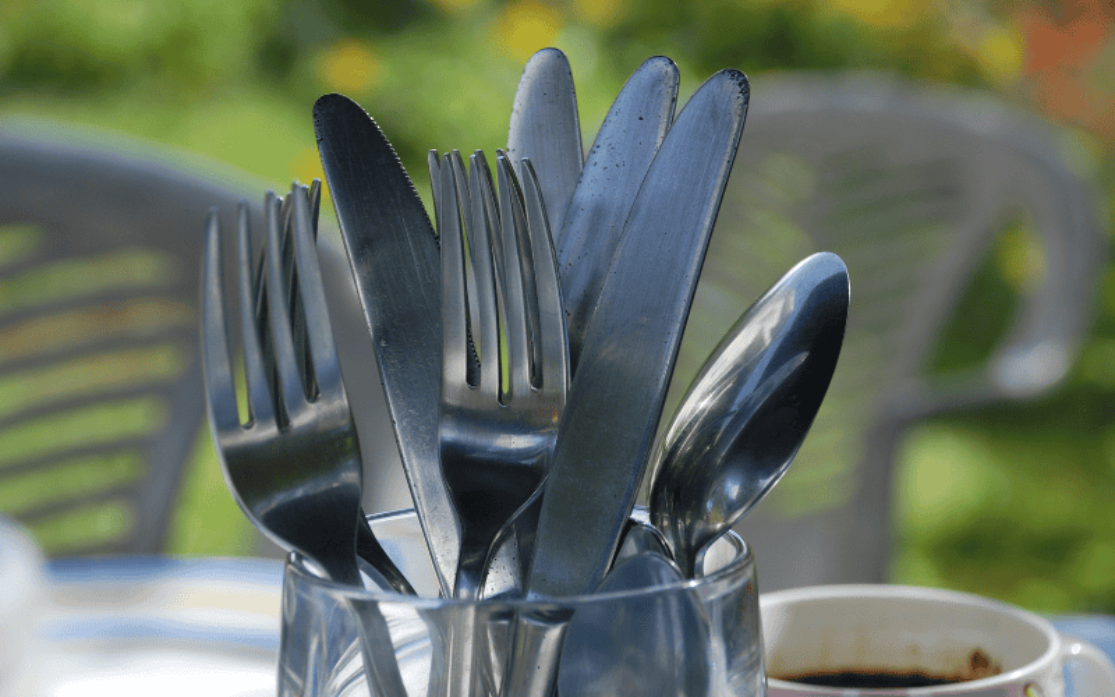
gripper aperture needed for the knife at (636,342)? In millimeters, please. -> 16
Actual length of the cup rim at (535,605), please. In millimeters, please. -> 85
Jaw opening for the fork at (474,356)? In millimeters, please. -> 23
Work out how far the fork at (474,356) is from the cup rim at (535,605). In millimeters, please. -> 58
